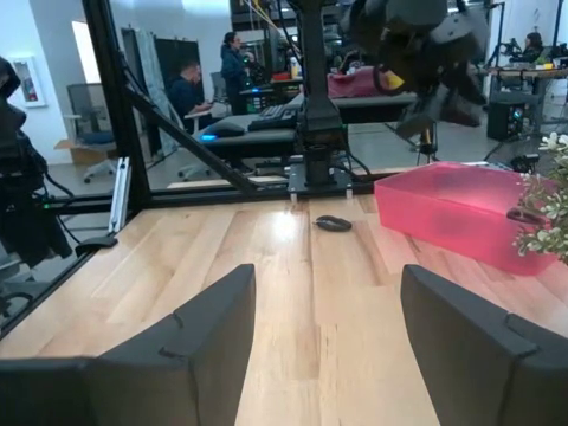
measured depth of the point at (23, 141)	75.7 cm
